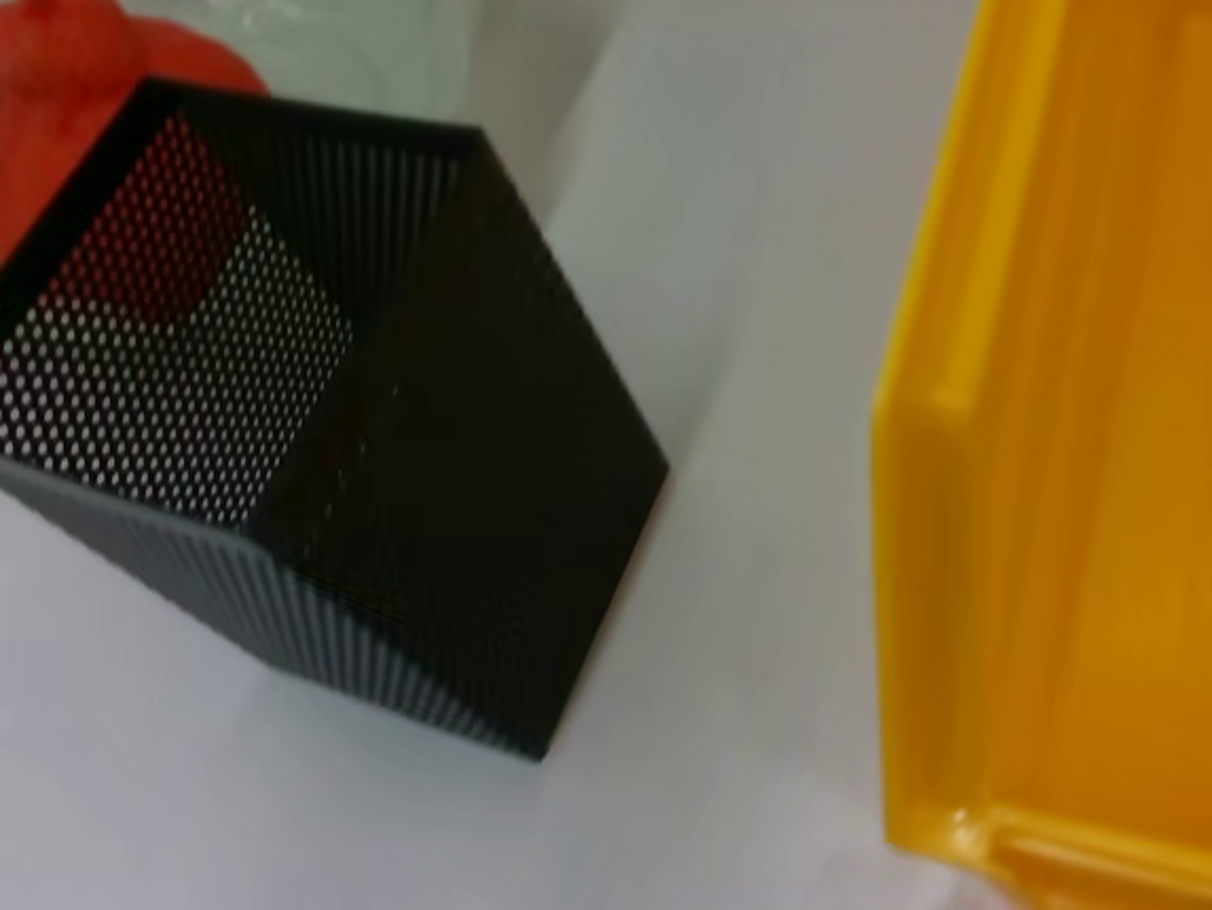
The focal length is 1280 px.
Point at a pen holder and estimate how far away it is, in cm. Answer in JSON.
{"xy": [320, 426], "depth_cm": 16.7}
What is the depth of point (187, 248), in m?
0.231
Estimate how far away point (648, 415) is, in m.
0.288
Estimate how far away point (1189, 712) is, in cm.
22.7
